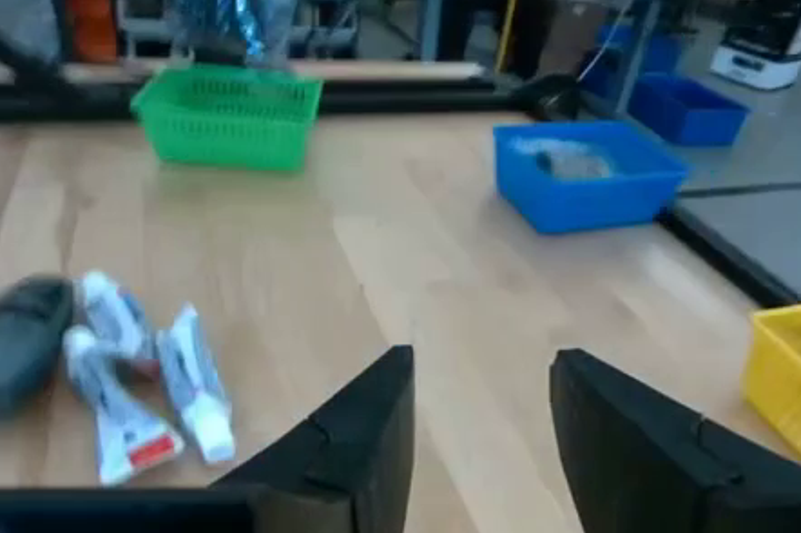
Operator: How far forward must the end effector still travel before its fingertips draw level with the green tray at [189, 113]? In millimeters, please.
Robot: 400 millimeters
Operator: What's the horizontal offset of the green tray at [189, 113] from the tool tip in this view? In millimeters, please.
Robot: left 203 millimeters
